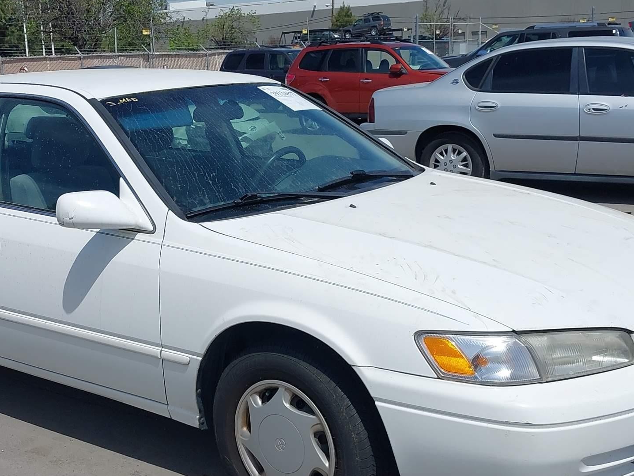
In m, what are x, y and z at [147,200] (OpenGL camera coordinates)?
(-0.67, 0.15, -3.77)

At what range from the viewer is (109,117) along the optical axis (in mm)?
4056

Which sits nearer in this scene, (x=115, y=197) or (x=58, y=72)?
(x=115, y=197)

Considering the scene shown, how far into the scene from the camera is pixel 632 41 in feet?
31.8

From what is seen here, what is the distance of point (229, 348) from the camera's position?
11.9 feet

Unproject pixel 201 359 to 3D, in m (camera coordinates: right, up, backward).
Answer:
(-0.43, -0.45, -3.59)

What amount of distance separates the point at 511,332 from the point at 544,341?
0.12 m

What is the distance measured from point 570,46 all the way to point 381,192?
6.15 meters

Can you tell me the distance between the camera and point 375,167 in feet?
15.2

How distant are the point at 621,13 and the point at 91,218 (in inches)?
2336

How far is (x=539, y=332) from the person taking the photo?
309cm

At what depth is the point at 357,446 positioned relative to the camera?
323 cm

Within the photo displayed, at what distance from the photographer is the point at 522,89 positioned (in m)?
9.85

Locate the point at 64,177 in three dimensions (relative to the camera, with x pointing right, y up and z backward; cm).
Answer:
(-109, 26, -414)

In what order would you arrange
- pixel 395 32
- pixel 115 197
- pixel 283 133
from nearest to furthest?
pixel 115 197 → pixel 283 133 → pixel 395 32

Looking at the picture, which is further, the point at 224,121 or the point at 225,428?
the point at 224,121

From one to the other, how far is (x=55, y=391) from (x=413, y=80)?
12336mm

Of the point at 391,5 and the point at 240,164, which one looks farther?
the point at 391,5

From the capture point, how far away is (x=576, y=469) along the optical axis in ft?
10.1

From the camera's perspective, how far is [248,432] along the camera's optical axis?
3549 millimetres

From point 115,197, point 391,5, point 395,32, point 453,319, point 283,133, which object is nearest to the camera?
point 453,319

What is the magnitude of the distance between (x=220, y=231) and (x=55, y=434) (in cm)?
160

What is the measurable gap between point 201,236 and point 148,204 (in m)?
0.31
